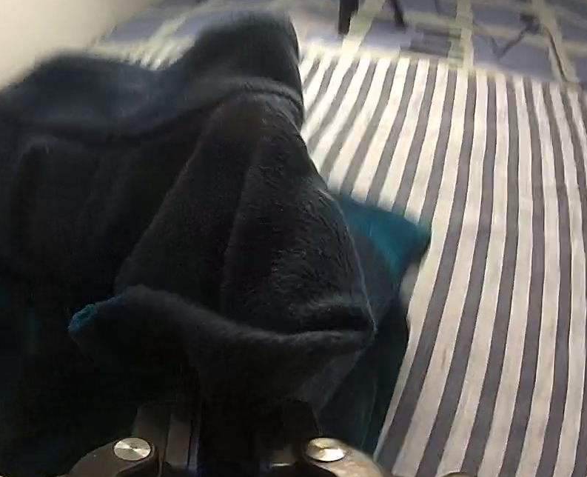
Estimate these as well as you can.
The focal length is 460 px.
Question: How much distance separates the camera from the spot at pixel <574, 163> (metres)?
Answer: 0.345 m

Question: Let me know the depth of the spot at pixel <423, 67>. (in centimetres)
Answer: 45.7 cm

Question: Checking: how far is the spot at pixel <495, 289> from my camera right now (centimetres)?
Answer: 26.8 cm

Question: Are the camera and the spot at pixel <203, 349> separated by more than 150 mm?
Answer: no

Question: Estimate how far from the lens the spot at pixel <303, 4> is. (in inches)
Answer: 25.6 in

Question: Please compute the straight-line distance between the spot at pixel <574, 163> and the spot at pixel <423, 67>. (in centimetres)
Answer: 19.3 cm

